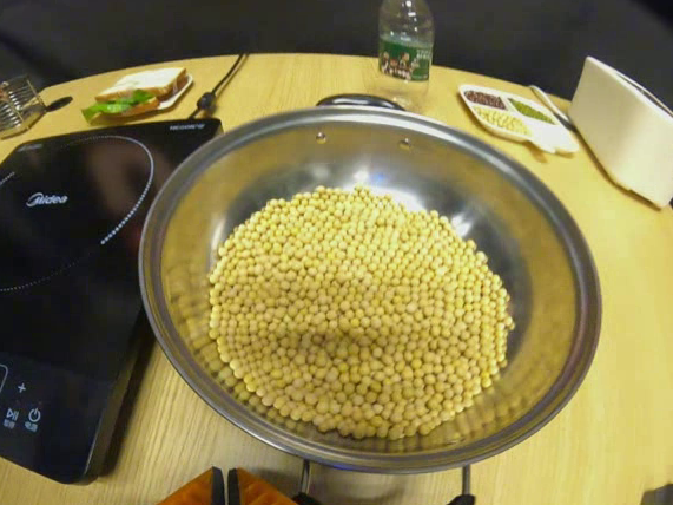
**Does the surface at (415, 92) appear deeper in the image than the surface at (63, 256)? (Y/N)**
Y

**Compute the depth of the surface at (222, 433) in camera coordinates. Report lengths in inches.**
Its depth is about 7.5 inches.

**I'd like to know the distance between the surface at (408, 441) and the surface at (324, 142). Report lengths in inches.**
Best guess: 9.7 inches.

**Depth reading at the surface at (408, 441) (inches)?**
That's 6.9 inches.

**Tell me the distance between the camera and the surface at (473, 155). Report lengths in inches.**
The surface at (473, 155) sits about 10.8 inches away.

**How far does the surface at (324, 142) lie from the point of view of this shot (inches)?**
11.6 inches, roughly.

